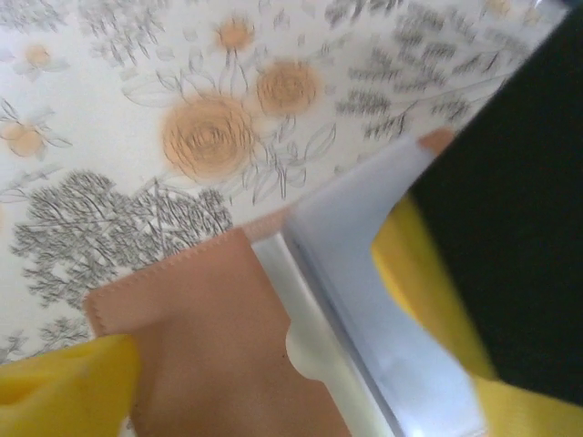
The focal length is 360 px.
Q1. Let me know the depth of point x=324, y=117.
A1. 0.160 m

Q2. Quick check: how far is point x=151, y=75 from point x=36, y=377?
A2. 0.135 m

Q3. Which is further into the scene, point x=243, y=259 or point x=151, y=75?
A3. point x=151, y=75

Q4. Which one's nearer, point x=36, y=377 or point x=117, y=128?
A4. point x=36, y=377

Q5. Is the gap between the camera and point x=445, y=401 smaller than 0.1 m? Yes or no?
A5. no

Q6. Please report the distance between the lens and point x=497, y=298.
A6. 0.054 m

